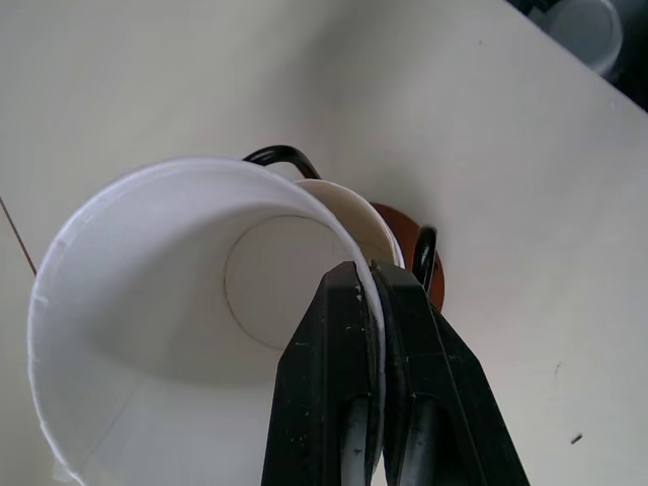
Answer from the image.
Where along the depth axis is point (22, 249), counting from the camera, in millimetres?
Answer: It's 309 mm away.
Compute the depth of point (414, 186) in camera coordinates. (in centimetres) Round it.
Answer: Point (414, 186) sits about 25 cm away.
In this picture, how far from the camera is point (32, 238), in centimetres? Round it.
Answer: That's 31 cm.
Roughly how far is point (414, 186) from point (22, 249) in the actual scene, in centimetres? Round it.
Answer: 30 cm
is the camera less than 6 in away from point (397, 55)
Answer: no
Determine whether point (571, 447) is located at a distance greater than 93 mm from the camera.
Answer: yes
